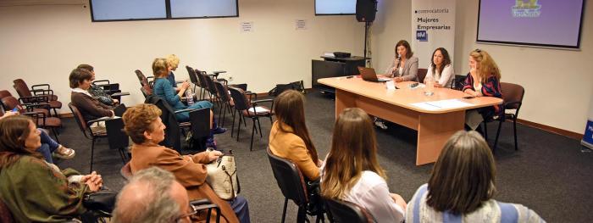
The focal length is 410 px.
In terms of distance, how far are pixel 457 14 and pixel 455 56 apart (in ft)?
2.05

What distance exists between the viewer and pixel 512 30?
5.34 m

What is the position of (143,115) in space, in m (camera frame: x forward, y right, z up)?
(2.23, -0.83, -0.02)

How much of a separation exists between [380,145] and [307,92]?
11.5ft

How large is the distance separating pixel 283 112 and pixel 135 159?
0.84 meters

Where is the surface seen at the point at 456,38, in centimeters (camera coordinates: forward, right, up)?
(629, 245, 112)

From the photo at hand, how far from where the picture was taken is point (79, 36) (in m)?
6.42

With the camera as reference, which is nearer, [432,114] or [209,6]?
[432,114]

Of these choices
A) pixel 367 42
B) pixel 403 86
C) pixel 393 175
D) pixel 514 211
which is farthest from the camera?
pixel 367 42

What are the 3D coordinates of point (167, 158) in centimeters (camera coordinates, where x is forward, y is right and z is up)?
(217, -69, -25)

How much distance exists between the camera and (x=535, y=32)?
5.05m

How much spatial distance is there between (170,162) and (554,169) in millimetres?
3524

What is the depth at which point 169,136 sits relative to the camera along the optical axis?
12.1 feet

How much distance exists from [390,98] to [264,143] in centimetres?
162

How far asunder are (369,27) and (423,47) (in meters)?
1.96

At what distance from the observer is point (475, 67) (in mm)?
4145

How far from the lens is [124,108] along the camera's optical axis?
4.37m

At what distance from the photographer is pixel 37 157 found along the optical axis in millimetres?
2102

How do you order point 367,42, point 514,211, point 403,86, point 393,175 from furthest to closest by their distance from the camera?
point 367,42, point 403,86, point 393,175, point 514,211

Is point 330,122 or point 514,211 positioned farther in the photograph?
point 330,122

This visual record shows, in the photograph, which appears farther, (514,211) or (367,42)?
(367,42)

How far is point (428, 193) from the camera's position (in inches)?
58.4

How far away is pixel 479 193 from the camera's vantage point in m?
1.39
